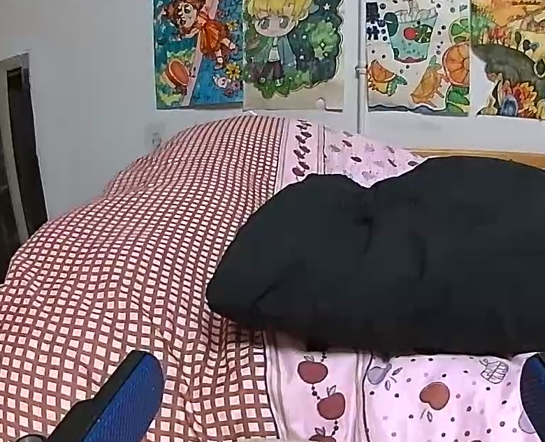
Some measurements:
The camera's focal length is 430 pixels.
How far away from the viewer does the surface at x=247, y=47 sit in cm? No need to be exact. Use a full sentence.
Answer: The surface at x=247, y=47 appears at a camera distance of 104 centimetres.
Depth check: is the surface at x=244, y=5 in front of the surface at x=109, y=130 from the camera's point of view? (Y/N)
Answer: Y
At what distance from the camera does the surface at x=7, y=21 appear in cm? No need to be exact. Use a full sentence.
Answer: The distance from the camera to the surface at x=7, y=21 is 114 centimetres.
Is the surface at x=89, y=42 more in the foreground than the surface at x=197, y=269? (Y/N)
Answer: N
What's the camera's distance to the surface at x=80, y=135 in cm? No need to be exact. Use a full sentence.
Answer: Relative to the camera, the surface at x=80, y=135 sits at a depth of 122 centimetres.
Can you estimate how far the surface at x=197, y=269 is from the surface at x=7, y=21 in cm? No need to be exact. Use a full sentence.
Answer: As the crow flies, the surface at x=7, y=21 to the surface at x=197, y=269 is 134 centimetres.
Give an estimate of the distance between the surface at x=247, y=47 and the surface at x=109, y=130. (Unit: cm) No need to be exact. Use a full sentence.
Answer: The 3D distance between the surface at x=247, y=47 and the surface at x=109, y=130 comes to 47 centimetres.
